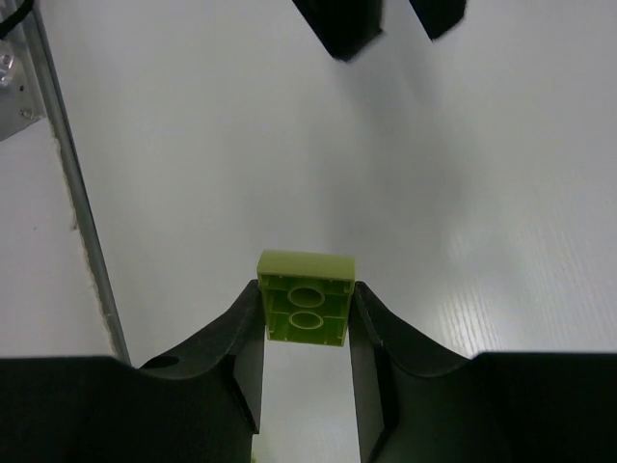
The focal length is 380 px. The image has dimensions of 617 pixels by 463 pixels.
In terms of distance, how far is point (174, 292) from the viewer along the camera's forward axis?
0.376 m

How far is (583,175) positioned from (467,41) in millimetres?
134

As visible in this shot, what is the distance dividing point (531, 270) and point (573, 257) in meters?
0.030

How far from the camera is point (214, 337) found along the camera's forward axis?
0.299 feet

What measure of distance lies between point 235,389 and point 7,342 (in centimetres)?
49.3

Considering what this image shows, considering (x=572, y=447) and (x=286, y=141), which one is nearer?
(x=572, y=447)

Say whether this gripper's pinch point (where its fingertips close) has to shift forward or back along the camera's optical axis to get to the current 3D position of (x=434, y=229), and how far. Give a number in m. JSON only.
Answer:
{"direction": "forward", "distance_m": 0.157}

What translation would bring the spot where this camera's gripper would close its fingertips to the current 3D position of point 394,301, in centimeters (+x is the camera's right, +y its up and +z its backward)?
(6.9, -3.3, -16.8)

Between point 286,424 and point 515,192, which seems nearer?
point 515,192

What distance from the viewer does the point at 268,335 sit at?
14.5 cm

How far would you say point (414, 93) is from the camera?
0.307m

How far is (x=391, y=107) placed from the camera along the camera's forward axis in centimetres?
31.2

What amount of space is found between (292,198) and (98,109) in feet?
0.778

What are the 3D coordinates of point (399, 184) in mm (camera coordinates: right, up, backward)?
(69, 42, -313)

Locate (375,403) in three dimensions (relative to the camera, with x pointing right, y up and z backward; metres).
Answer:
(0.014, -0.039, -0.089)

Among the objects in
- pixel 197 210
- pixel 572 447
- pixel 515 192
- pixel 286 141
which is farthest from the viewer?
pixel 197 210

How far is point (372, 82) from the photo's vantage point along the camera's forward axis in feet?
1.035

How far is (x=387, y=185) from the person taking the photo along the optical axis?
0.315 metres

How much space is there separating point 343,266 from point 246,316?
0.125 ft

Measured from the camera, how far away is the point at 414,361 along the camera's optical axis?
73 mm

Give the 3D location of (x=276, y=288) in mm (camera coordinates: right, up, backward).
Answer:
(-13, -18, -130)

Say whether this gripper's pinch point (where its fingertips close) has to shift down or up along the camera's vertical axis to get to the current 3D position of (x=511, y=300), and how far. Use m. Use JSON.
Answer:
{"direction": "down", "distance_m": 0.028}

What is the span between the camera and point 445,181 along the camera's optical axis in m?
0.303

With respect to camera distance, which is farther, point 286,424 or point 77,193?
point 77,193

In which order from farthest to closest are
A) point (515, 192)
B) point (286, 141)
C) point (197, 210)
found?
point (197, 210) > point (286, 141) > point (515, 192)

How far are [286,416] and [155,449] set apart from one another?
0.328 m

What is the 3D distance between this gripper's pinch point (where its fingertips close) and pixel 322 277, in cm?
2.8
